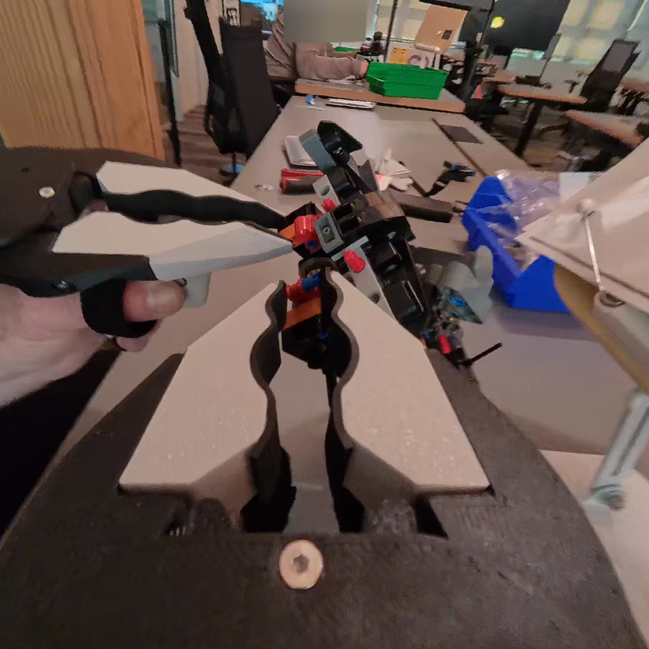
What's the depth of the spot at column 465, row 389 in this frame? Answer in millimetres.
Looks like 85 millimetres.
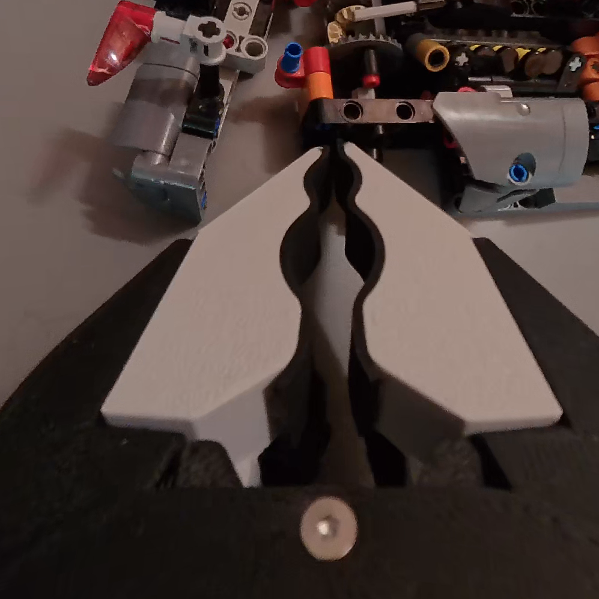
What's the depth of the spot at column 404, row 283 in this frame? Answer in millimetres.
Looks like 85 millimetres.
